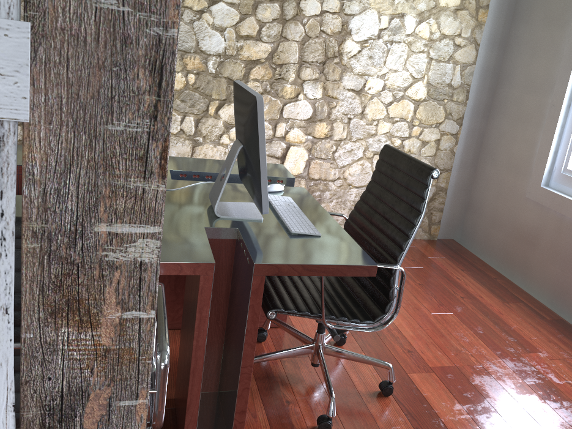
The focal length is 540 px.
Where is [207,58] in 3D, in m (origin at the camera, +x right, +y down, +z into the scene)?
(-0.51, -1.01, 3.46)

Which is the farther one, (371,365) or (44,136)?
(371,365)

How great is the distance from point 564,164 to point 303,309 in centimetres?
241

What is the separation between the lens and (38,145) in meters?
0.68

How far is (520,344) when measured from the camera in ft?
9.68

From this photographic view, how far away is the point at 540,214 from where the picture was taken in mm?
3608

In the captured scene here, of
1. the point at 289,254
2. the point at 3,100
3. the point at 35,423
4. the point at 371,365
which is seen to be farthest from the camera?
the point at 371,365

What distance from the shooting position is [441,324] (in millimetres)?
3050

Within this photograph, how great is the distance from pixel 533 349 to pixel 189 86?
2558 millimetres

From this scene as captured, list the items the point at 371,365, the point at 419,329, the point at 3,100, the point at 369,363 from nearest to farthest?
1. the point at 3,100
2. the point at 369,363
3. the point at 371,365
4. the point at 419,329

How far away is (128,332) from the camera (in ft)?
2.63

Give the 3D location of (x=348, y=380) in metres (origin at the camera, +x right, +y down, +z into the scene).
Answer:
(0.28, 0.73, 2.43)

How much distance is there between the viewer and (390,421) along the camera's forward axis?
2213 millimetres

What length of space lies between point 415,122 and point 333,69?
30.6 inches

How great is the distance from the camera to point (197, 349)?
5.71 ft

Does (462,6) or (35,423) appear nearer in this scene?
(35,423)

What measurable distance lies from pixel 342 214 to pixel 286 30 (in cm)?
161

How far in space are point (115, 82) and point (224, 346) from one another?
1570 millimetres

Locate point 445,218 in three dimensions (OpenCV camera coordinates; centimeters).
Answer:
(129, 3, 437)

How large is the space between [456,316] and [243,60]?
208cm

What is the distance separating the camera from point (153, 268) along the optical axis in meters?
0.78

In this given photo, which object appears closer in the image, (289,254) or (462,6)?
(289,254)

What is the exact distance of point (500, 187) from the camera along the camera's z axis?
4.01 meters
